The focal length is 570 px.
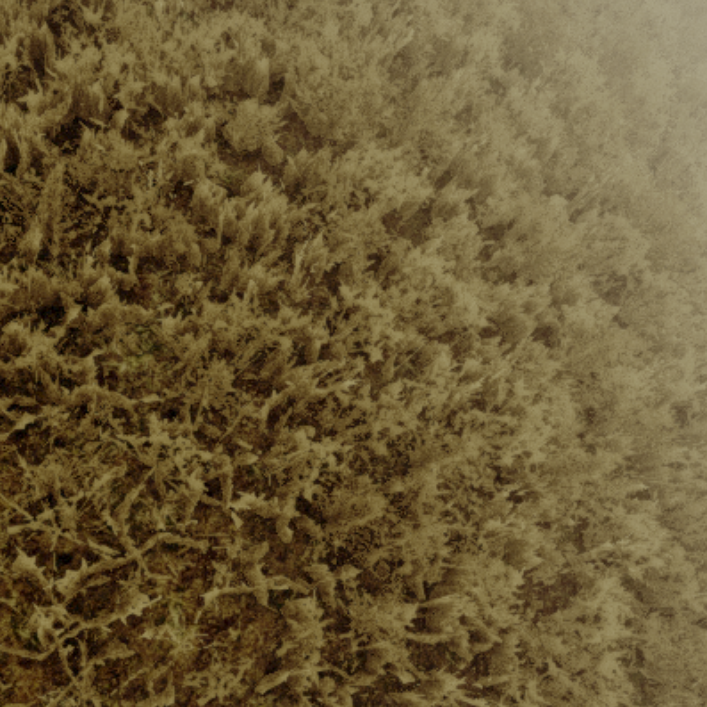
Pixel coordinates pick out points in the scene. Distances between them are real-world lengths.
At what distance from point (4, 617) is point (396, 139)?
4.38 m

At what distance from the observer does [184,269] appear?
3876mm

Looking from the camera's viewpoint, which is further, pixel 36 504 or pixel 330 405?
pixel 330 405

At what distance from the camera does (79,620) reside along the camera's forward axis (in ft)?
8.80

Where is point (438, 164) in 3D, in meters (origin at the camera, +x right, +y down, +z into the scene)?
(0.79, -1.72, 5.40)

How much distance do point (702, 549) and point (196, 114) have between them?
211 inches

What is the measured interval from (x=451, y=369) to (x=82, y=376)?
270 cm

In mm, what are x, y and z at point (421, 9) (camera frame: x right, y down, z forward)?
(622, -3135, 5487)

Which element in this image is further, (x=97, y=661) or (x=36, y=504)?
(x=36, y=504)

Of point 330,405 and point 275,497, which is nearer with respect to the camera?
point 275,497

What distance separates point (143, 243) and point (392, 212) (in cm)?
218

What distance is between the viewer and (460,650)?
355 centimetres

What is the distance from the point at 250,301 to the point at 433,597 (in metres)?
2.37

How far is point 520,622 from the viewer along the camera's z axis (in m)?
3.88

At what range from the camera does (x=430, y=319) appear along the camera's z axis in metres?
4.46

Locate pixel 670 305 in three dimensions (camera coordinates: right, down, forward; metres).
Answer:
(2.97, -0.43, 5.40)

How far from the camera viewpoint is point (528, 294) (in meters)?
4.90

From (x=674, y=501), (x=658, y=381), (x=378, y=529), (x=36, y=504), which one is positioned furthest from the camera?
(x=658, y=381)

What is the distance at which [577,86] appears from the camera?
20.7 feet

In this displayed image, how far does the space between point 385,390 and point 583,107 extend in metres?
3.96

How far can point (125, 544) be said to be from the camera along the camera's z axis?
284cm

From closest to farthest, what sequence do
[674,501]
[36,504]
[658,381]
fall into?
[36,504], [674,501], [658,381]

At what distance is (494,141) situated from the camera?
5.24m
